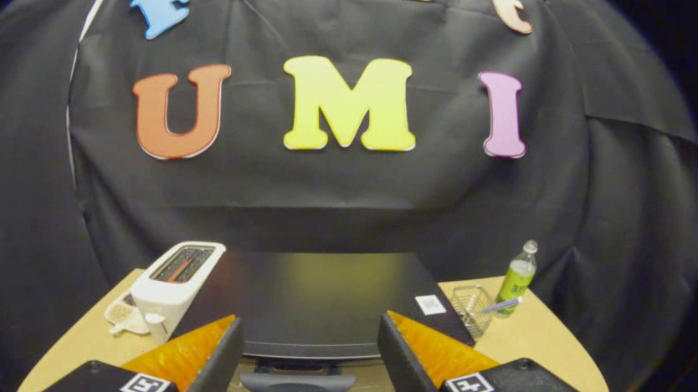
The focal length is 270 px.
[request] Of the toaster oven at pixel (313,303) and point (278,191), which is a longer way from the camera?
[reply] point (278,191)
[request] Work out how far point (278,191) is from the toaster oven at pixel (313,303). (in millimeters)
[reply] approximately 438 millimeters
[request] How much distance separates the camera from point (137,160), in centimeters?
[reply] approximately 57.9 centimeters
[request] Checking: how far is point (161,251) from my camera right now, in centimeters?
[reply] approximately 62.5 centimeters
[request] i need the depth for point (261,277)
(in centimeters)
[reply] approximately 32.8 centimeters
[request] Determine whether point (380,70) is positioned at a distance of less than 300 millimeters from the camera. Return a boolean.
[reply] false
